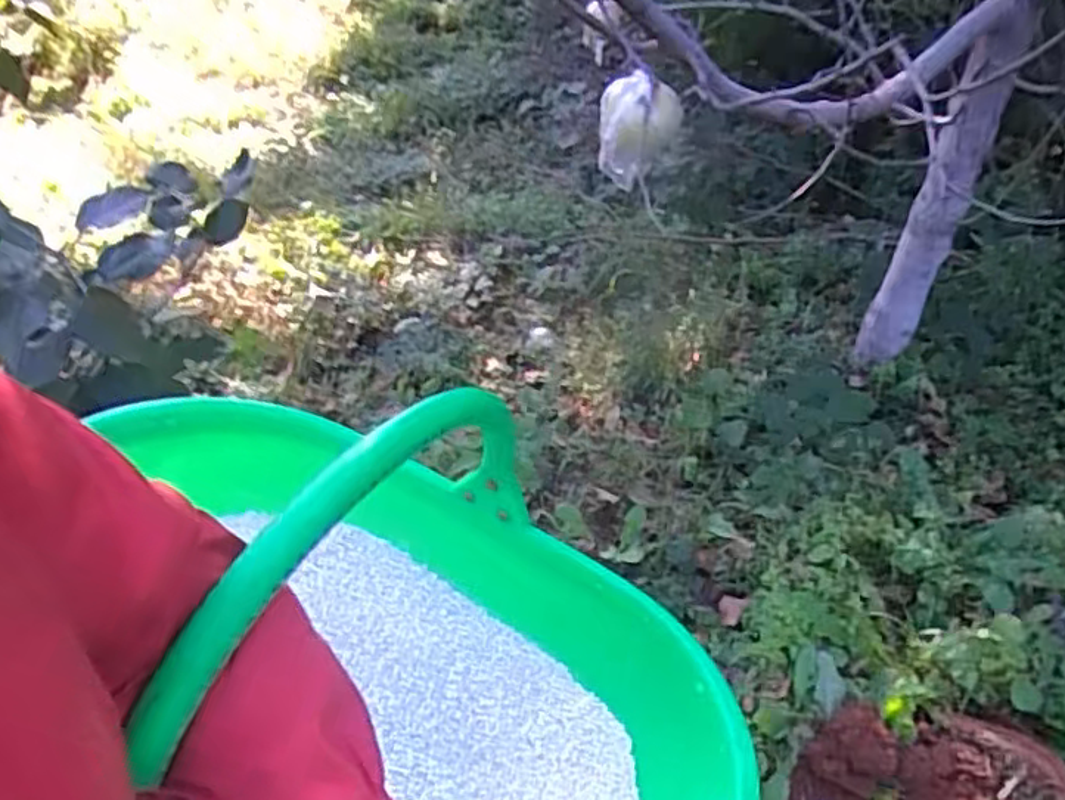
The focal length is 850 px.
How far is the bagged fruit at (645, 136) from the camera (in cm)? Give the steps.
Endpoints: (674, 90), (600, 170)
Actual span ≈ 11.6 cm
Span in pixels = √((674 − 600)² + (170 − 90)²) = 109 px
Depth = focal length × actual span ÷ span in pixels = 850 × 11.6 ÷ 109 = 90.5 cm
